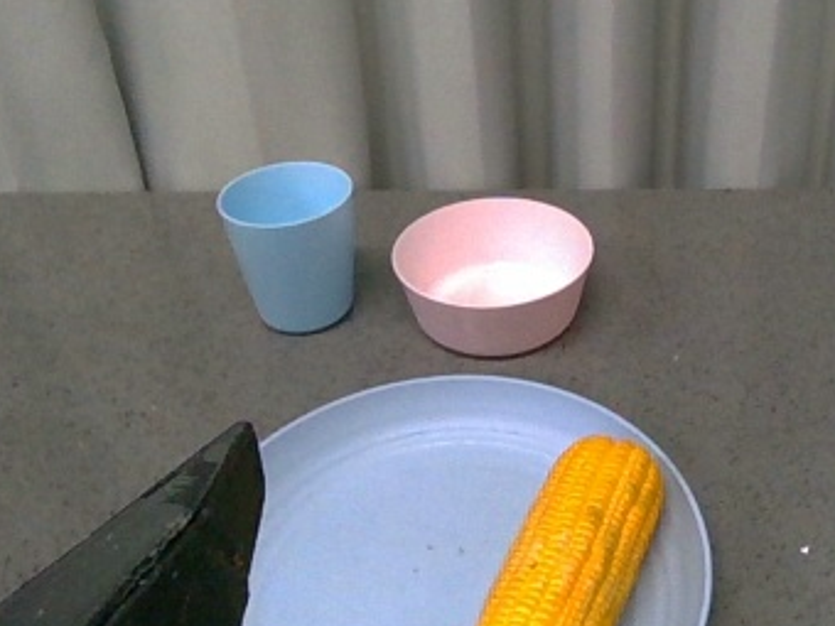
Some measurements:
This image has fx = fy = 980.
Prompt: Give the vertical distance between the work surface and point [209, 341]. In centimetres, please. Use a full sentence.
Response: Measured up from the work surface, point [209, 341] is at 0.0 centimetres.

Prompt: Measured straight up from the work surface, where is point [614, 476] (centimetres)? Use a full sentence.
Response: Relative to the work surface, the height of point [614, 476] is 4.7 centimetres.

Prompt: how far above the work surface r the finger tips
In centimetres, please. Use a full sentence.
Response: To bring its tips level with the work surface, the hand must descend 27.7 centimetres.

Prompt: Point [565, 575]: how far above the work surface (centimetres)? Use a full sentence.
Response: Point [565, 575] is 4.7 centimetres above the work surface.

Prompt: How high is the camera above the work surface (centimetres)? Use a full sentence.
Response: The camera is 34.7 centimetres above the work surface.

